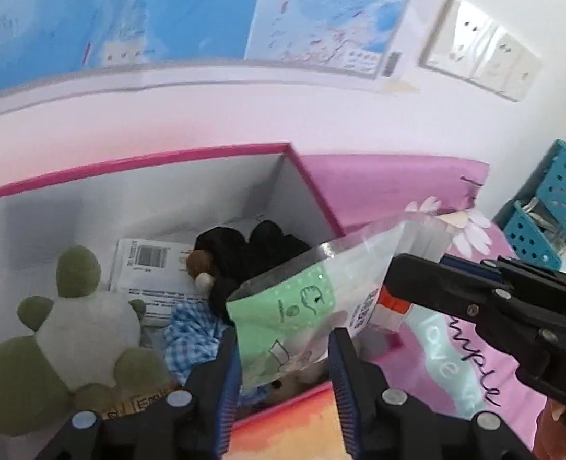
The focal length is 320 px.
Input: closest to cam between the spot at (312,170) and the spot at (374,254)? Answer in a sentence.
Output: From the camera's viewpoint, the closer of the spot at (312,170) and the spot at (374,254) is the spot at (374,254).
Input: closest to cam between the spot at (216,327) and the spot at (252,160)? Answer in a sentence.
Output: From the camera's viewpoint, the closer of the spot at (216,327) and the spot at (252,160) is the spot at (216,327).
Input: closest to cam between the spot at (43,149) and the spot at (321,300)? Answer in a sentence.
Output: From the camera's viewpoint, the closer of the spot at (43,149) and the spot at (321,300) is the spot at (321,300).
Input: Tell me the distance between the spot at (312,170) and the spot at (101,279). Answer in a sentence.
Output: The 3D distance between the spot at (312,170) and the spot at (101,279) comes to 0.222 m.
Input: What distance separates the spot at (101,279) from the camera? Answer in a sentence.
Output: The z-distance from the camera to the spot at (101,279) is 0.231 m.
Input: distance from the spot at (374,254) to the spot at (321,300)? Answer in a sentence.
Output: The real-world distance between the spot at (374,254) and the spot at (321,300) is approximately 0.027 m.
